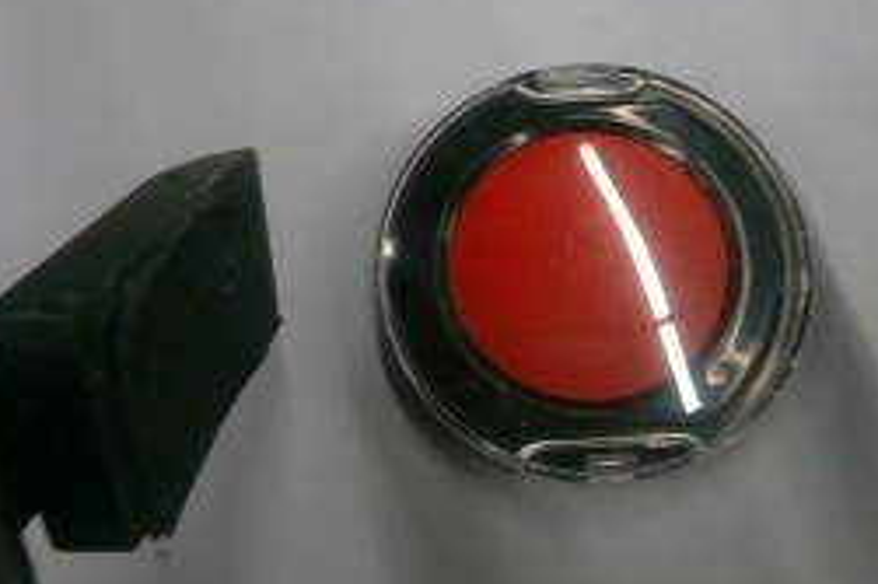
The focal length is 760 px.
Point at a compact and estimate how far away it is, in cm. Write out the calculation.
Pixel: (592, 267)
Opposite edges: (379, 272), (806, 272)
Size in pixels = 806 − 379 = 427 px
Actual size ≈ 6.1 cm
Depth = focal length × actual size ÷ size in pixels = 760 × 6.1 ÷ 427 = 10.9 cm
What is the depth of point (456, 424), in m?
0.101
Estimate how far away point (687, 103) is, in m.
0.117
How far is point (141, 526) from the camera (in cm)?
6.6
